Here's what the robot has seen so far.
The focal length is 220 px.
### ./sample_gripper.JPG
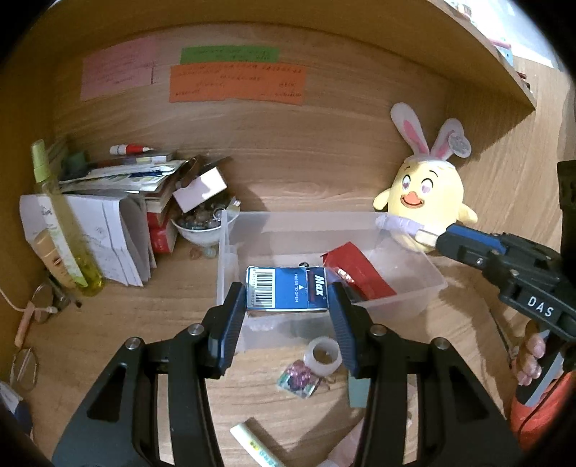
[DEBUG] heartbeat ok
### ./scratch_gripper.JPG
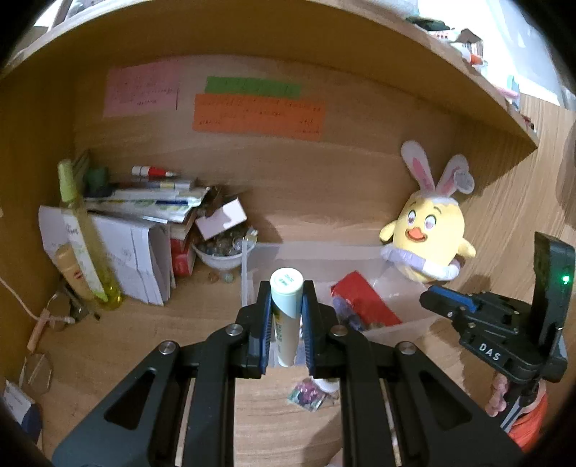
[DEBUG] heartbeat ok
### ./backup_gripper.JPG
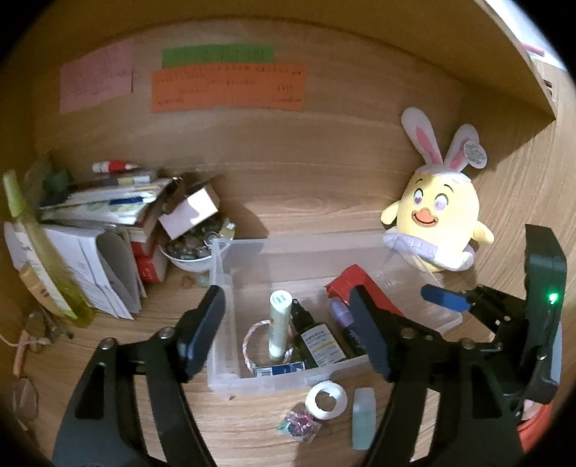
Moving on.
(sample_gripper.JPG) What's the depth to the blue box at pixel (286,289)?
12.3cm
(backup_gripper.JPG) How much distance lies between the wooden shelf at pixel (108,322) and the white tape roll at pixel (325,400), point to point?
27.9cm
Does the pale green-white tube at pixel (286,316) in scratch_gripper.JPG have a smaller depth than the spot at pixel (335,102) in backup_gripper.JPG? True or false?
True
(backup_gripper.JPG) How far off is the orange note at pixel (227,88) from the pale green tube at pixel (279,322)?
27.3cm
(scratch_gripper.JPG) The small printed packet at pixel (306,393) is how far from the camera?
18.9cm
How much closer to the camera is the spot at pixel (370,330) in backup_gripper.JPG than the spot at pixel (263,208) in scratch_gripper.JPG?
31.5cm
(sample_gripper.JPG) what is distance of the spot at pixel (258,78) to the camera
27.0cm
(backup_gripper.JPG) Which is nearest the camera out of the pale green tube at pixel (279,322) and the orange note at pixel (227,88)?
The pale green tube
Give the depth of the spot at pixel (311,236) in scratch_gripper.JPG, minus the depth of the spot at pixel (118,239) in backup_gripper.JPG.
26.1cm
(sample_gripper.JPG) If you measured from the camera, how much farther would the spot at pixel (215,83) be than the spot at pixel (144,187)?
5.8cm
